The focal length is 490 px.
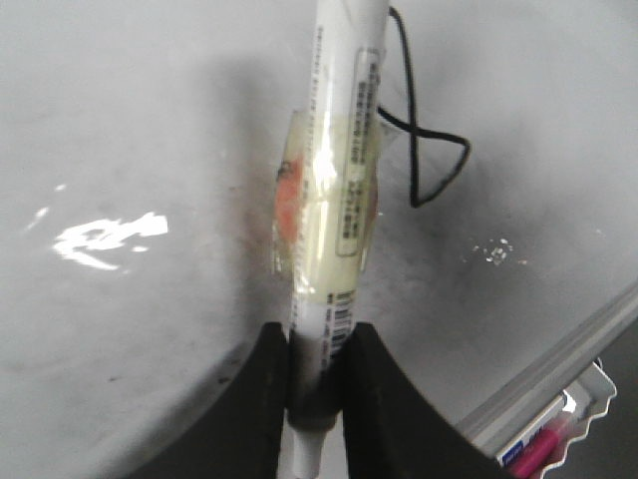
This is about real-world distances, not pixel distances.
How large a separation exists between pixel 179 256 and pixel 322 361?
0.041 meters

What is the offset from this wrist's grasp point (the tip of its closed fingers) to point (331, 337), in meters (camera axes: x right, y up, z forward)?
(0.003, 0.009, -0.016)

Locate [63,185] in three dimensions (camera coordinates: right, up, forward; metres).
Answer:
(-0.051, 0.007, 0.099)

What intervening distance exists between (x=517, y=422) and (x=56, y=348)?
0.190 m

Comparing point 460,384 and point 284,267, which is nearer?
point 284,267

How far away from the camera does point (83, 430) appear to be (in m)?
0.102

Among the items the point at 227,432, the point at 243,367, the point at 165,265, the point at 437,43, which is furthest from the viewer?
the point at 437,43

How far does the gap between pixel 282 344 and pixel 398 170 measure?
0.276 ft

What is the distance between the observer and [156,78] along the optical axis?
0.362ft

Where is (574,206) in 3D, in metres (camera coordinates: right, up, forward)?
(0.131, 0.007, 0.254)

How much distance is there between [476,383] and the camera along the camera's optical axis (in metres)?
0.192

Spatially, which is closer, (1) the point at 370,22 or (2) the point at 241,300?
(1) the point at 370,22

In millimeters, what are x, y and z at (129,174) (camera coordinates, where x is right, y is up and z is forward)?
(-41, 10, 107)

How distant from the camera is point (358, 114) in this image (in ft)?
0.289

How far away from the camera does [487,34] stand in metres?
0.202

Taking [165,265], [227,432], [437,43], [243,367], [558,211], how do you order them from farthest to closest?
1. [558,211]
2. [437,43]
3. [165,265]
4. [243,367]
5. [227,432]

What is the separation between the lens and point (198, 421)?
74 millimetres

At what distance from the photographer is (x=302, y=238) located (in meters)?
0.098

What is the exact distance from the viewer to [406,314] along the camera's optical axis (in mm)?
163

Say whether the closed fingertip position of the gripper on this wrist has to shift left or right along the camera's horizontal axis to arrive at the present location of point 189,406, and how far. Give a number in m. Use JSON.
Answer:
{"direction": "left", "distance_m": 0.030}

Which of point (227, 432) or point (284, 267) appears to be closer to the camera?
point (227, 432)

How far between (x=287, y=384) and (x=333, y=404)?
0.012m

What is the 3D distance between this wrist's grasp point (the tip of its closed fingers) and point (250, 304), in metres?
0.023

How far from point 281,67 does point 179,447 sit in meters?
0.099

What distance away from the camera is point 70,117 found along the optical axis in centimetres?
10.0

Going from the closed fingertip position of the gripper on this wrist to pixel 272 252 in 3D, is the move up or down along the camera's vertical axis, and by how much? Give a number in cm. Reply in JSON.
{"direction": "up", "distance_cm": 2.5}
